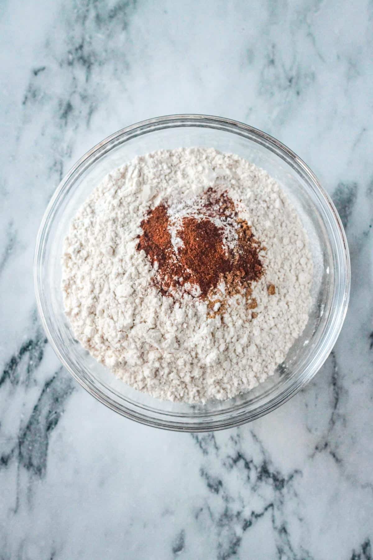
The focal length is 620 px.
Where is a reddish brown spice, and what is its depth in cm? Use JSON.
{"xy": [202, 249], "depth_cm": 42.9}
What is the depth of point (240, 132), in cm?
49.6
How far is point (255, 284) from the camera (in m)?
0.444
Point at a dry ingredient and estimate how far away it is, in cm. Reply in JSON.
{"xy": [188, 275], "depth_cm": 43.2}
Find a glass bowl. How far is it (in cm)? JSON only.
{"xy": [309, 215], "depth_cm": 50.5}
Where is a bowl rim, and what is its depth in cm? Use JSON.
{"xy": [326, 203], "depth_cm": 49.5}
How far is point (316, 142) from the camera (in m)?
0.530
